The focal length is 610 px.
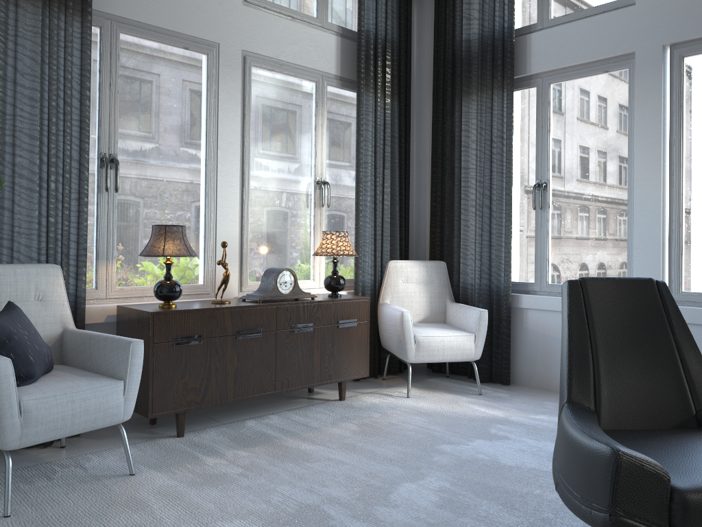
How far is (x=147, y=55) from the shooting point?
326cm

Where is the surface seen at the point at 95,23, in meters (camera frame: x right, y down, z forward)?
(-1.28, -1.08, 3.05)

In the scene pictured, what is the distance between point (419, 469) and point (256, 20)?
272 centimetres

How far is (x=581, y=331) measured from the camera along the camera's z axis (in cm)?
206

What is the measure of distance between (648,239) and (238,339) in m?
2.38

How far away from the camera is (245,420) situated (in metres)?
3.17

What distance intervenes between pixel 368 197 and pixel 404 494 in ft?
7.53

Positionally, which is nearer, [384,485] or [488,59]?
[384,485]

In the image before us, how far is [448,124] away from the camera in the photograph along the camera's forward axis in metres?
4.42

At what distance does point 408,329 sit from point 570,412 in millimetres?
1887

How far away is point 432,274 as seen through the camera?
4260 millimetres

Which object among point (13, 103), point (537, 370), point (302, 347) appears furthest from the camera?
point (537, 370)

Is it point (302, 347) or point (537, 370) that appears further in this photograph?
point (537, 370)

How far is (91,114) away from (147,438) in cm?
162

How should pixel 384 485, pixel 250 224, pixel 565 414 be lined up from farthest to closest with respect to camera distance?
1. pixel 250 224
2. pixel 384 485
3. pixel 565 414

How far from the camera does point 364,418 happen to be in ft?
10.6

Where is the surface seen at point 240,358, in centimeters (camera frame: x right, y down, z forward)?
(-56, 60, 306)

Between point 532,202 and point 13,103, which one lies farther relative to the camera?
point 532,202

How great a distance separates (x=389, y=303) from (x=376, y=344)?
0.99ft

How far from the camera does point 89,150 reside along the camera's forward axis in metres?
2.91

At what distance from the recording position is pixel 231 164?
11.8 ft

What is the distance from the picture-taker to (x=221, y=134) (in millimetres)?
3548

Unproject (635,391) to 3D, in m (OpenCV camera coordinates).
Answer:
(0.94, 0.50, 2.00)
